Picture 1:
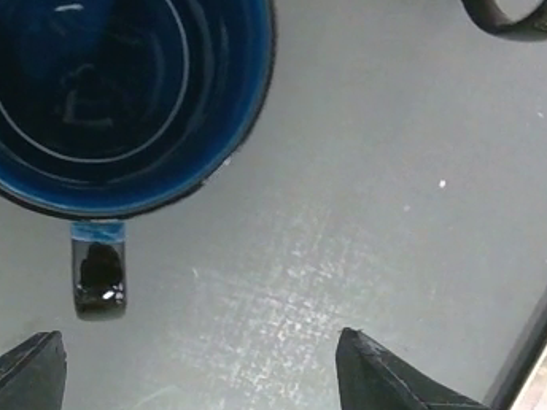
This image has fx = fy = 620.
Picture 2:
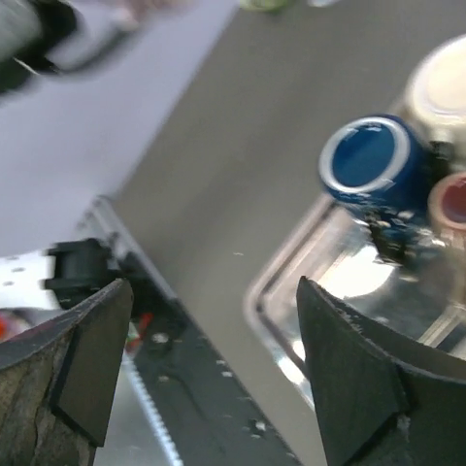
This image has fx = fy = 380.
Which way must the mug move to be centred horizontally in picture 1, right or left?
Right.
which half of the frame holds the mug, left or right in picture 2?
Right.
